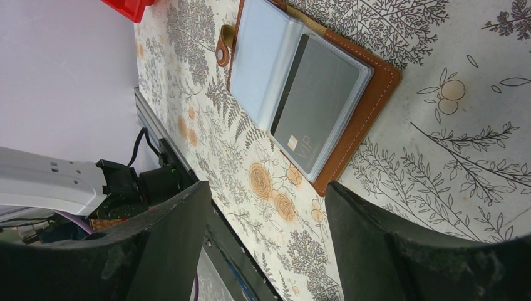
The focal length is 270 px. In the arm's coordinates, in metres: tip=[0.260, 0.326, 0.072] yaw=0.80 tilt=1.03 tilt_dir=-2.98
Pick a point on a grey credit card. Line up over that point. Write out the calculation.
Grey credit card: pixel (316, 113)
Where the gripper would land: (338, 162)
Gap right in the picture ≈ -0.019 m
Gap up in the picture ≈ 0.032 m
Picture right, in the arm's axes = (cos(yaw), sin(yaw)) = (cos(0.80), sin(0.80)) = (0.697, 0.717)
Picture up, in the arm's axes = (-sin(yaw), cos(yaw)) = (-0.717, 0.697)
Move = gap right × picture right + gap up × picture up = -0.019 × (0.697, 0.717) + 0.032 × (-0.717, 0.697) = (-0.036, 0.009) m
Target = tip + move = (0.260, 0.326) + (-0.036, 0.009) = (0.224, 0.335) m
Length of the move = √((-0.036)² + 0.009²) = 0.037 m
Already lined up (within 0.02 m)? 0.037 ≥ 0.02, so no
